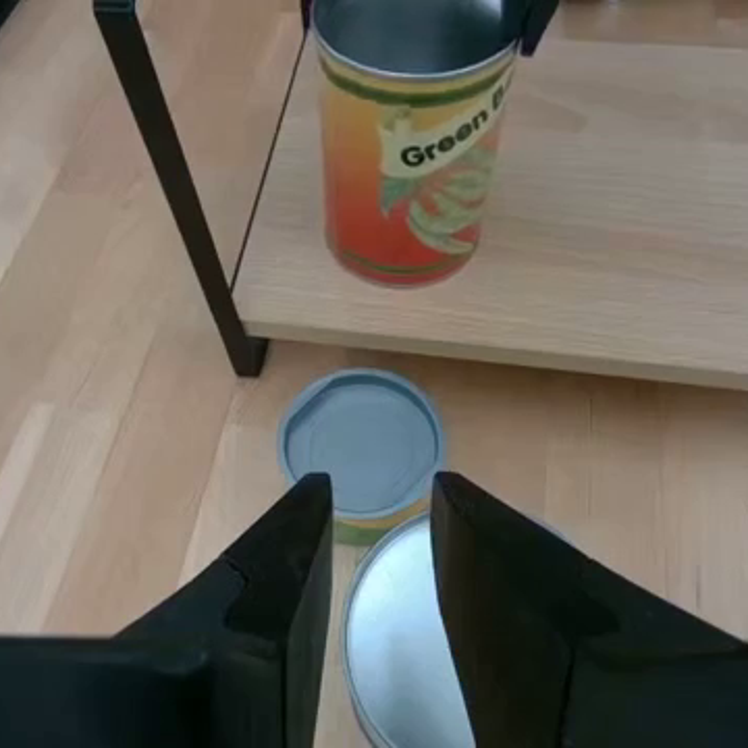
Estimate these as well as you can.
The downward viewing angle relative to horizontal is 60 deg.
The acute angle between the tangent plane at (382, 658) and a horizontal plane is 4 deg.
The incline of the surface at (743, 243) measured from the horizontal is 1 deg.
